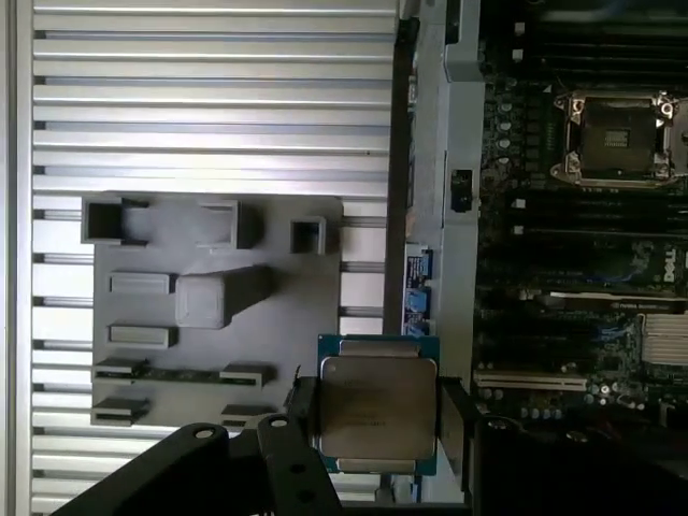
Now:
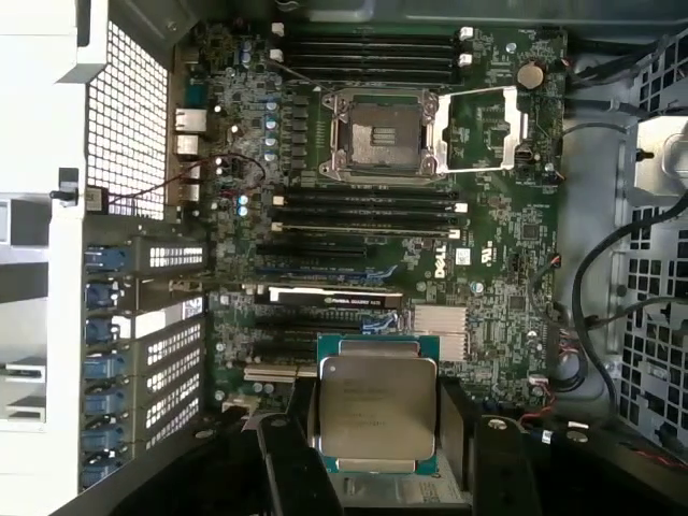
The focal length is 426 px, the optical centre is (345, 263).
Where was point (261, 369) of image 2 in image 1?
[493, 374]
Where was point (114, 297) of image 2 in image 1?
hidden
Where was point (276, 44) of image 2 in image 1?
[519, 44]
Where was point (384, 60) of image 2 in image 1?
[618, 62]
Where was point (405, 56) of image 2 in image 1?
[640, 57]
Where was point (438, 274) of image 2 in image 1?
[667, 278]
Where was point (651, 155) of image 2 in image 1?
out of view
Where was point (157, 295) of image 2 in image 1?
hidden
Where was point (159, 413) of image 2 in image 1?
hidden
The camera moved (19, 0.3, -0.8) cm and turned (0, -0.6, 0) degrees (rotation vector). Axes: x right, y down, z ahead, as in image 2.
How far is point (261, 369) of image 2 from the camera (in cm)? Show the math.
In image 1: (493, 374)
Lens distortion: small
Without the rotation = (493, 374) rotated by (0, 0.6, 0) degrees = (498, 374)
Disparity in x = 498 − 261 = 237 px
Pixels from centre = 498 − 345 = 153 px
Depth = (focal length × move right − pixels from centre × move ahead) / disparity = (426 × 19 − 153 × (-0.8)) / 237 = (8094 − (-122.4)) / 237 = 8216.4 / 237 = 34.7 cm
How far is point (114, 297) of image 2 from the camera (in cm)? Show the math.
In image 1: hidden, so can't triangulate
Estimated depth ≈ 24.3 cm
